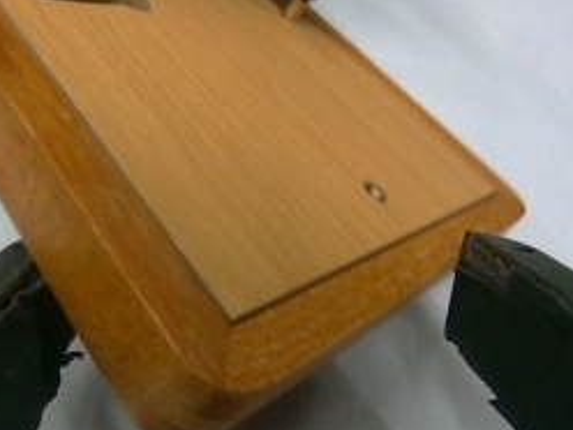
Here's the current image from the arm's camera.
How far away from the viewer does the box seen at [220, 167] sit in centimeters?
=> 8.2
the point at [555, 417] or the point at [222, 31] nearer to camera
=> point at [555, 417]
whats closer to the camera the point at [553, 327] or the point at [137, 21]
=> point at [553, 327]
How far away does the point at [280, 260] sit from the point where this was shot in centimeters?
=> 7.4
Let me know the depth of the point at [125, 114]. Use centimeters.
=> 7.8
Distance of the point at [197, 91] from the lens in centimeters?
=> 9.2
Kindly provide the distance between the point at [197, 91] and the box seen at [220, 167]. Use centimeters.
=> 1.9
